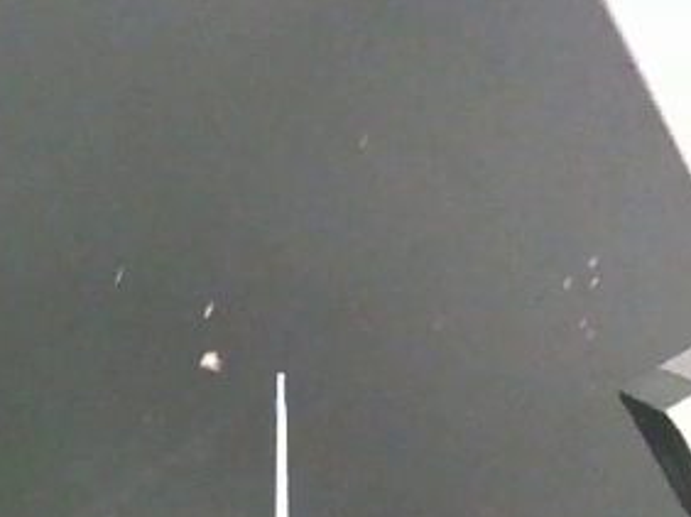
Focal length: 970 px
**Question:** For this image, is the camera closer to the surface at 307,302 or not, when compared with the surface at 513,236?
**Answer:** yes

**Question:** Depth of the surface at 216,439 from the viewer? Answer in a sentence.
**Answer:** Relative to the camera, the surface at 216,439 sits at a depth of 0.27 metres.

**Question:** How far do you reckon the surface at 263,194 is from the surface at 358,368? Answer in a sentence.
**Answer:** Measured point to point, the surface at 263,194 and the surface at 358,368 are 0.07 metres apart.

**Question:** Estimate depth: the surface at 358,368. Answer in a sentence.
**Answer:** The range from the camera to the surface at 358,368 is 0.33 metres.

**Question:** How far does the surface at 263,194 lie from the point of view of this shot? Answer in a sentence.
**Answer:** The range from the camera to the surface at 263,194 is 0.34 metres.

**Question:** Camera-to-surface at 366,373 range? Answer in a sentence.
**Answer:** Along the camera's viewing axis, the surface at 366,373 is 0.33 metres out.

**Question:** please estimate depth for the surface at 608,481
Answer in a sentence.
**Answer:** From the viewpoint of this photo, the surface at 608,481 is 0.41 metres away.

